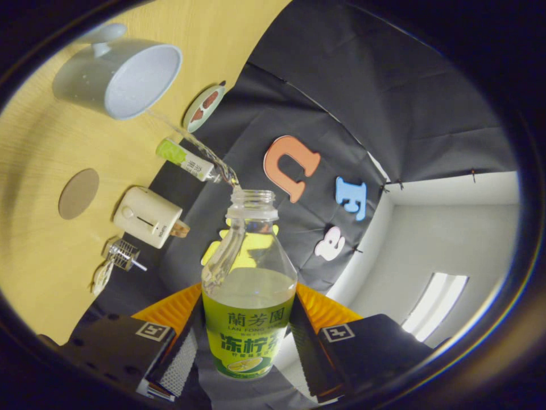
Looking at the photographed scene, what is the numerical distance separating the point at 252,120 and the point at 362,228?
1149mm

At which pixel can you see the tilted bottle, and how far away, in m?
(248, 296), 0.090 m

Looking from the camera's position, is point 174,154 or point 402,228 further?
point 402,228

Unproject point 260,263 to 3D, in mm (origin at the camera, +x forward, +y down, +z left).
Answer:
(103, 39, 7)

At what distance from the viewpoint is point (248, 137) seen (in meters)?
0.769

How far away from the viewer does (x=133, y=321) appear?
52mm

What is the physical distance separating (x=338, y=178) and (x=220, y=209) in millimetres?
727

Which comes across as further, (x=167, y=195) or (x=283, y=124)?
(x=283, y=124)

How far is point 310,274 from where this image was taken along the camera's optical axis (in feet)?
3.696

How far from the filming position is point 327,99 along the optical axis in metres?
0.801

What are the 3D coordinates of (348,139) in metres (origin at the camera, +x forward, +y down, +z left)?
(1.036, -0.480, -0.500)

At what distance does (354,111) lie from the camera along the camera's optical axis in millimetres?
806

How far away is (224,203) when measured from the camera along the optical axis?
2.558 ft

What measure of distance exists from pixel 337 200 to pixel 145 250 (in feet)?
3.590

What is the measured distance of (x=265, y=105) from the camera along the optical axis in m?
0.763

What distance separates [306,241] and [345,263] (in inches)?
20.25

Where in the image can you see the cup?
[119, 77]

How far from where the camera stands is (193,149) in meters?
0.672

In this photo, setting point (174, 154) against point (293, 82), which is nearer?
point (174, 154)
